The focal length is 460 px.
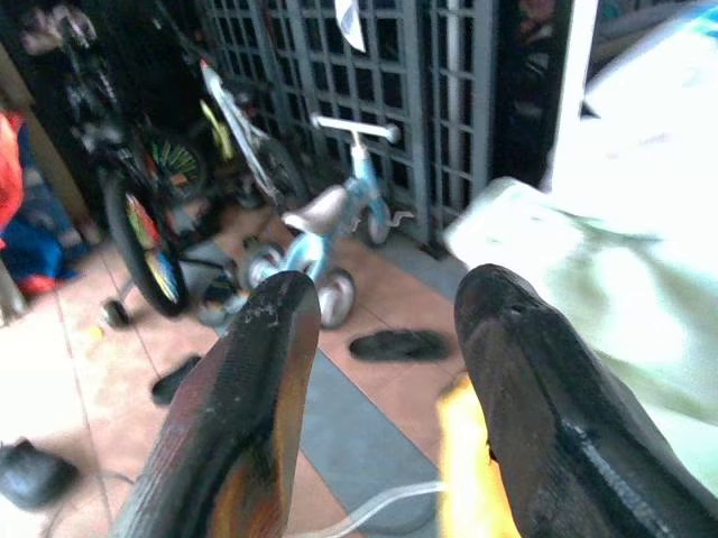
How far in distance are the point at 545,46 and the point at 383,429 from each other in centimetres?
95.6

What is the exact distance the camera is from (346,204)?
131.5 cm

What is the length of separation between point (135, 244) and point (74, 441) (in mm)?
487

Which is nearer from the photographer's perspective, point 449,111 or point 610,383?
point 610,383

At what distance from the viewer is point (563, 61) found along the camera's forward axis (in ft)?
3.531

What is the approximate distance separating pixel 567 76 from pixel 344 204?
0.636 m

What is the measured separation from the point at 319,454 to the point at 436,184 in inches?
31.78

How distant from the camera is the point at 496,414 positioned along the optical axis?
0.081m

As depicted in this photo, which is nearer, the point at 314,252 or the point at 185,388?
the point at 185,388

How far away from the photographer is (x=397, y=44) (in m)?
1.243

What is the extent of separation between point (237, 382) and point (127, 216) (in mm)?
1237

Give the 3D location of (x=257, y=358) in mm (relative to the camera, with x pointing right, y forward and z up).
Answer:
(-16, 66, -13)

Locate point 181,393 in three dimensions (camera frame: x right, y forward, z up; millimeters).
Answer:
(-26, 65, -18)

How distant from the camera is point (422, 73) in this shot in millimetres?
1196

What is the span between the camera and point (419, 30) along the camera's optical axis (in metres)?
1.143

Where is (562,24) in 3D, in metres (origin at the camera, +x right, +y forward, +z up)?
(0.439, 1.045, 0.550)

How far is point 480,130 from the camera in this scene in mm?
1150

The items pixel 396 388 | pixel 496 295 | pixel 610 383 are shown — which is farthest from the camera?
pixel 396 388

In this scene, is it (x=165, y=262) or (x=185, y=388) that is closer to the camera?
(x=185, y=388)

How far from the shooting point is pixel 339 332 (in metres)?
1.238

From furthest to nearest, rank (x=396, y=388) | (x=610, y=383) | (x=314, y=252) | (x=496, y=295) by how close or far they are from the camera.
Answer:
(x=314, y=252), (x=396, y=388), (x=496, y=295), (x=610, y=383)

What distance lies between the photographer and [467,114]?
1195mm

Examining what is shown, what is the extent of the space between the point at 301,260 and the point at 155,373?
19.32 inches
